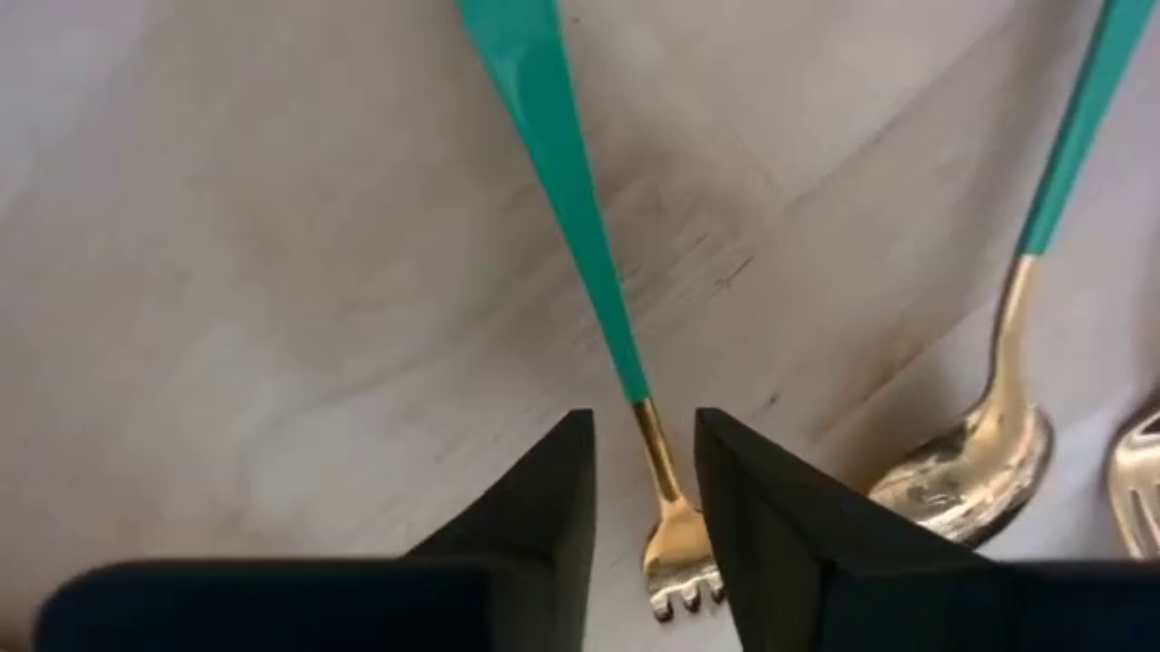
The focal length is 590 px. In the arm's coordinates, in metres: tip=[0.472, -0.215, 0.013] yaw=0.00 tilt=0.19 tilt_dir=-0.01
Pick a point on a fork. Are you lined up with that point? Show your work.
Fork: pixel (611, 321)
Going straight down, the gripper lands at: (622, 403)
Gap right in the picture ≈ -0.004 m
Gap up in the picture ≈ 0.020 m
Picture right, in the arm's axes = (cos(yaw), sin(yaw)) = (cos(0.00), sin(0.00)) = (1.000, 0.000)
Picture up, in the arm's axes = (-sin(yaw), cos(yaw)) = (0.000, 1.000)
Move = gap right × picture right + gap up × picture up = -0.004 × (1.000, 0.000) + 0.020 × (0.000, 1.000) = (-0.004, 0.020) m
New position = tip + move = (0.472, -0.215) + (-0.004, 0.020) = (0.468, -0.195) m
Distance to move = √((-0.004)² + 0.020²) = 0.02040 m
Lined up (within 0.02 m)? 0.02040 ≥ 0.02, so no
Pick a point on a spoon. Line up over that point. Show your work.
Spoon: pixel (1015, 363)
Going straight down, the gripper lands at: (622, 403)
Gap right in the picture ≈ 0.086 m
Gap up in the picture ≈ 0.005 m
Picture right, in the arm's axes = (cos(yaw), sin(yaw)) = (cos(0.00), sin(0.00)) = (1.000, 0.000)
Picture up, in the arm's axes = (-sin(yaw), cos(yaw)) = (0.000, 1.000)
Move = gap right × picture right + gap up × picture up = 0.086 × (1.000, 0.000) + 0.005 × (0.000, 1.000) = (0.086, 0.005) m
New position = tip + move = (0.472, -0.215) + (0.086, 0.005) = (0.558, -0.210) m
Distance to move = √(0.086² + 0.005²) = 0.086 m
Lined up before the move (within 0.02 m)? 0.086 ≥ 0.02, so no
